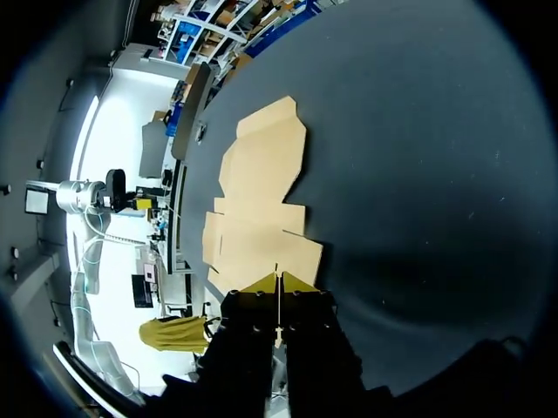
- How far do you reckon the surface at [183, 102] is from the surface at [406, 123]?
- 2647 millimeters
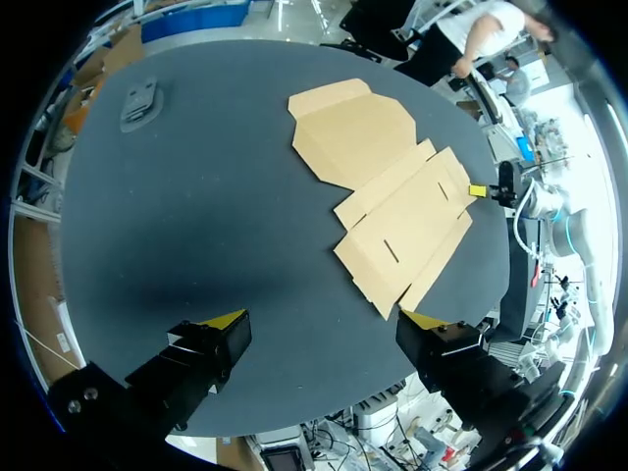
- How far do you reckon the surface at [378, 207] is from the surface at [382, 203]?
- 11 millimeters
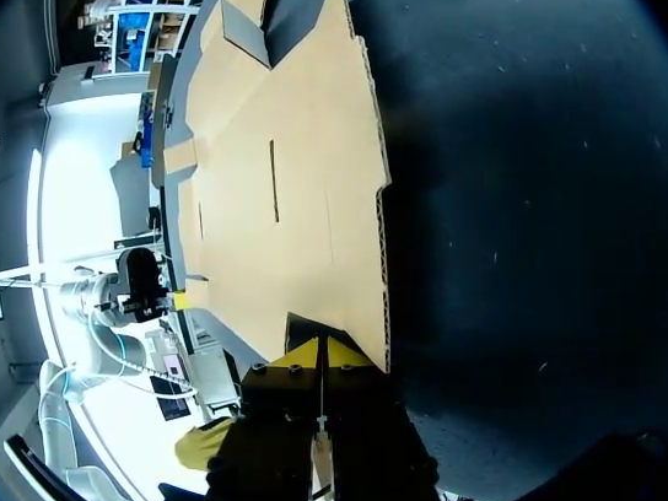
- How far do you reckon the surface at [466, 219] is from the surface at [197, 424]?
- 3622 millimeters
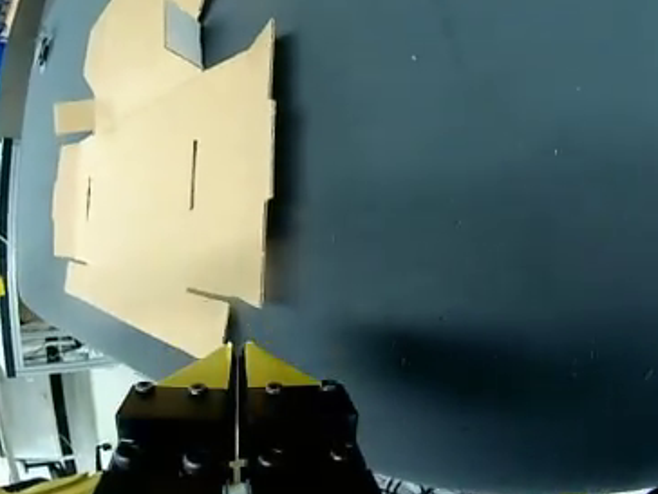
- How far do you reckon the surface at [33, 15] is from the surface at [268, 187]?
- 2314 millimeters
